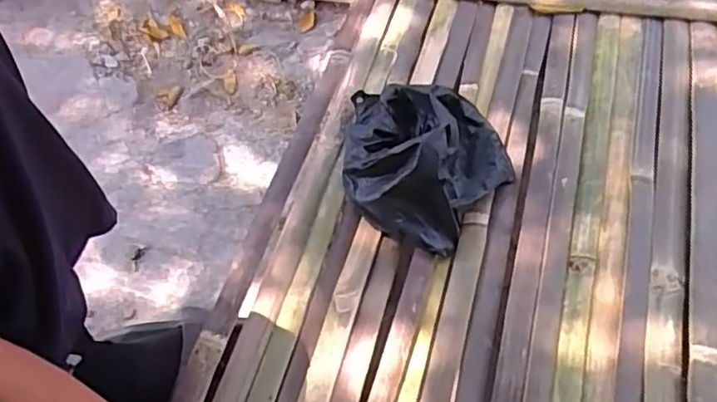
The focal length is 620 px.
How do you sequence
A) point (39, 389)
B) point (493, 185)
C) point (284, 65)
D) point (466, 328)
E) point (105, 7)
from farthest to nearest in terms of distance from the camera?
point (105, 7) > point (284, 65) > point (493, 185) > point (466, 328) > point (39, 389)

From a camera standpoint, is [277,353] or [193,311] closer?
[277,353]

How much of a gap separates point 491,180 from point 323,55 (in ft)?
1.30

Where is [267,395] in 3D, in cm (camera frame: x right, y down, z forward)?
(-8.8, 18.9, 60.1)

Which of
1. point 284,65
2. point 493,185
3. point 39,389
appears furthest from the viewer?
point 284,65

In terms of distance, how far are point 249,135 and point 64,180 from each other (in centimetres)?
42.5

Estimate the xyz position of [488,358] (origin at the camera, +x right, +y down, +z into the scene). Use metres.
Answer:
(0.127, 0.153, 0.603)

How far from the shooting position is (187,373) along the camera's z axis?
61.8cm

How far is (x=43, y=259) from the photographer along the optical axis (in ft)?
1.58

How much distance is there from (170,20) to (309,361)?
0.69m

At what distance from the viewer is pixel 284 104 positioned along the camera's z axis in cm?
92.3

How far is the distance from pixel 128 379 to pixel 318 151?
0.34 meters

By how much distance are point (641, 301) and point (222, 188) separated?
1.735ft

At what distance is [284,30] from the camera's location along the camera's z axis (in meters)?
1.02

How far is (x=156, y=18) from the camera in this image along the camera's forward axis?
105.2 centimetres

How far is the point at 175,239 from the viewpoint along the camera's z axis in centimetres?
80.9

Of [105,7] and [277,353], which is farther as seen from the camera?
[105,7]

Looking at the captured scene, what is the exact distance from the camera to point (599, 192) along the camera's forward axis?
69.6 cm

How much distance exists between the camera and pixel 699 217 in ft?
2.17

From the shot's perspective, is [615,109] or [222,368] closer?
[222,368]

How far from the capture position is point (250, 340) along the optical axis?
63.5 centimetres

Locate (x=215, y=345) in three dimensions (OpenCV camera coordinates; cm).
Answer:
(-14.5, 14.6, 62.8)

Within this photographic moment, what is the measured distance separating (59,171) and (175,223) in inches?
13.82
